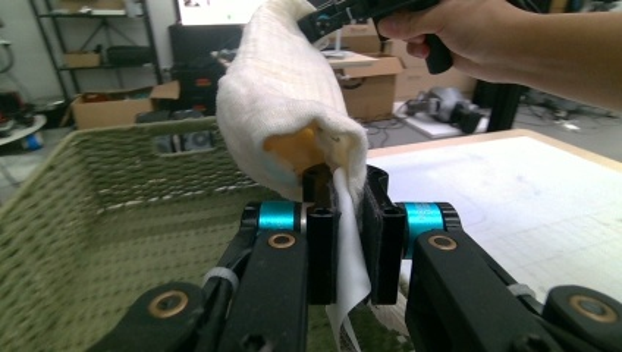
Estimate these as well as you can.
What's the straight distance from the point at (x=578, y=56) over to the point at (x=41, y=44), in cm? Tell me briefly. -> Approximately 352 cm.
Given the point at (x=392, y=52) and the point at (x=175, y=175), return the one closer to the camera. Answer in a sentence. -> The point at (x=175, y=175) is closer.
100 cm: is the point at (x=41, y=44) farther than that from the camera? Reply YES or NO. -> YES
Tell me the distance between the camera and the point at (x=578, y=56). [cm] Tell me briefly. -> Close to 23 cm.
